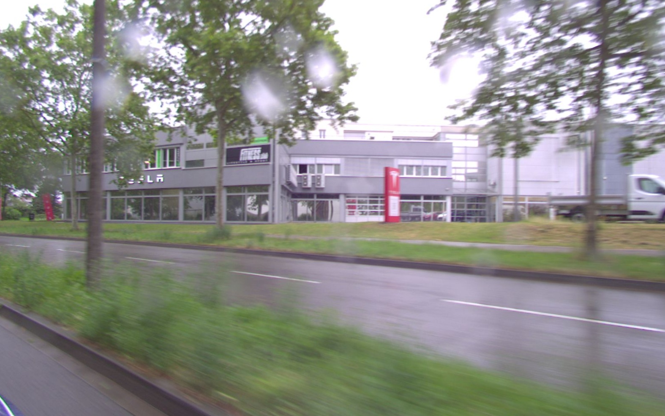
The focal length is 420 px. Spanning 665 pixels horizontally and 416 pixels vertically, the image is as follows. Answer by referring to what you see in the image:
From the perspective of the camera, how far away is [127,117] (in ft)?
95.9

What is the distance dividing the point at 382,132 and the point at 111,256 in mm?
34209

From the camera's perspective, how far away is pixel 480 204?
45.7 meters

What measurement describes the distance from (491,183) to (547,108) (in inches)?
1275

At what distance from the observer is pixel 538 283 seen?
8638mm

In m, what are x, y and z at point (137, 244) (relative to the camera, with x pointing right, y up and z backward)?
(-9.21, -1.67, -20.35)

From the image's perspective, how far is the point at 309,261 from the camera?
13.1 metres

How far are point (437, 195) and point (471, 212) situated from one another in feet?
18.4

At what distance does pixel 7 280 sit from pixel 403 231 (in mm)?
16685

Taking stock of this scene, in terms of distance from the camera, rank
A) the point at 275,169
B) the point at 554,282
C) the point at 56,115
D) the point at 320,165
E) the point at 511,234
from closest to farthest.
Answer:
the point at 554,282 → the point at 511,234 → the point at 56,115 → the point at 275,169 → the point at 320,165

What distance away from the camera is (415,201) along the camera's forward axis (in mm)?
42846

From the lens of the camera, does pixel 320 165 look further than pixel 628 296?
Yes

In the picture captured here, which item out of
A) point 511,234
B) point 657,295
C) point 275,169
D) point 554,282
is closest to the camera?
point 657,295

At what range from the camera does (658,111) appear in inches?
447

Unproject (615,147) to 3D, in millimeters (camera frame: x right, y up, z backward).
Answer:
(29711, 6182, -43245)

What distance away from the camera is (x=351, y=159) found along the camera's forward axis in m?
42.8

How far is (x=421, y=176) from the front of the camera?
1687 inches

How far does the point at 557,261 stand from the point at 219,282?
47.7ft

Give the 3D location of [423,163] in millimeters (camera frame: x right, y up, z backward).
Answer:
(9432, 4428, -42947)

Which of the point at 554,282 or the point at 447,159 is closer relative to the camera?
the point at 554,282

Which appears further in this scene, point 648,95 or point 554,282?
point 648,95

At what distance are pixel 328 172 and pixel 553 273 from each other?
34881 mm

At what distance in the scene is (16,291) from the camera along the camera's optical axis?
725cm
